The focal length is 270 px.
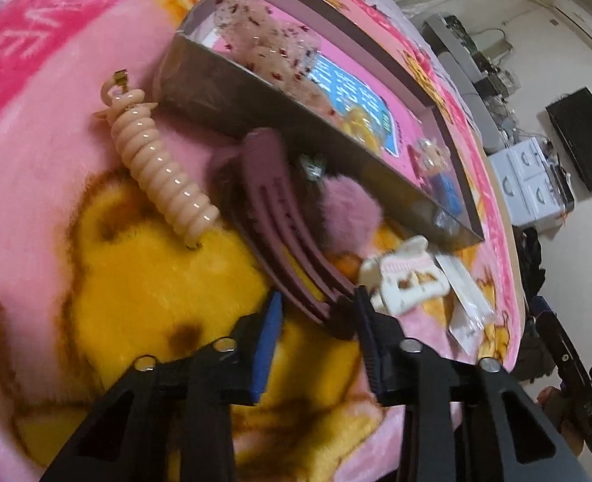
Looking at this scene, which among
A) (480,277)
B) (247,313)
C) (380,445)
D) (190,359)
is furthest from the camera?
(480,277)

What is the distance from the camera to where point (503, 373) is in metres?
0.052

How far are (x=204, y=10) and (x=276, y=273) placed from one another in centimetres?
13.7

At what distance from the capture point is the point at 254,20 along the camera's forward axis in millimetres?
104

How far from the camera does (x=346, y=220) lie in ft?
0.410

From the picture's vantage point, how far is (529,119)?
1.361m

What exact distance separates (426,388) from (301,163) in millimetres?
108

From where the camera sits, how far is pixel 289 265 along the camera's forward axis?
0.361ft

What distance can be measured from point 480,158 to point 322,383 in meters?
0.824

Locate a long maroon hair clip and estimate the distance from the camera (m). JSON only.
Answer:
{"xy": [279, 210], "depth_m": 0.108}

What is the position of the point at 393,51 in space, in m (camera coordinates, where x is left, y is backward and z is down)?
(-0.199, -0.434, -0.398)

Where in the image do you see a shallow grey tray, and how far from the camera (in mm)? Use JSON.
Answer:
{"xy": [281, 105], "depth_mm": 103}

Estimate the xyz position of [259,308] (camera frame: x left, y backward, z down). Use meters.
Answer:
(0.015, -0.105, 0.027)

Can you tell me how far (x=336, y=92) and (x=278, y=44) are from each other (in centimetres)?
9.2

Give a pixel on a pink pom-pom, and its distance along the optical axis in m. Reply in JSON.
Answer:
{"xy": [351, 215], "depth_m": 0.126}

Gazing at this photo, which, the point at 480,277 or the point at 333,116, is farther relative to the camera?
the point at 480,277

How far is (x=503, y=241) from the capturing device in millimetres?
511

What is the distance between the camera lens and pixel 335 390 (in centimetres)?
11.1

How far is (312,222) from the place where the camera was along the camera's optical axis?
0.124 m

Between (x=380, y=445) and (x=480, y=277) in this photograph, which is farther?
(x=480, y=277)

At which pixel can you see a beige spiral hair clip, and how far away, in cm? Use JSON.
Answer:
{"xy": [159, 162], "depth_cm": 8.2}
